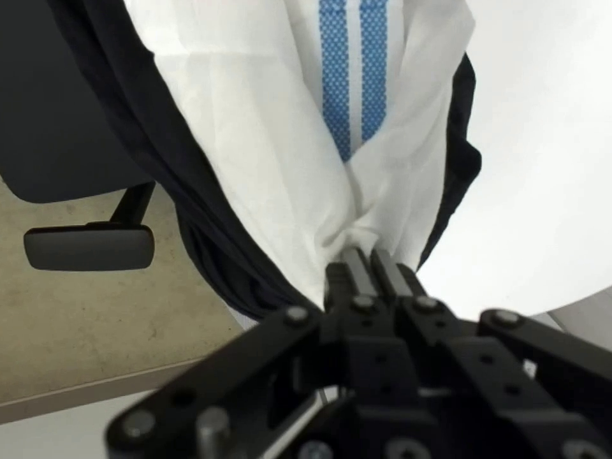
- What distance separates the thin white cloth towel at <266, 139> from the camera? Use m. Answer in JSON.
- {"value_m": 0.175}
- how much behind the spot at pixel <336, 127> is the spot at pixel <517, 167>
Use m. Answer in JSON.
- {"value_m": 0.591}
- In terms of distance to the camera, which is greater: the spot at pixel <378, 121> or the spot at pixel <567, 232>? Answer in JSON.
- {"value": "spot at pixel <567, 232>"}
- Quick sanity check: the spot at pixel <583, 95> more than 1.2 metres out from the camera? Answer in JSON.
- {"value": false}
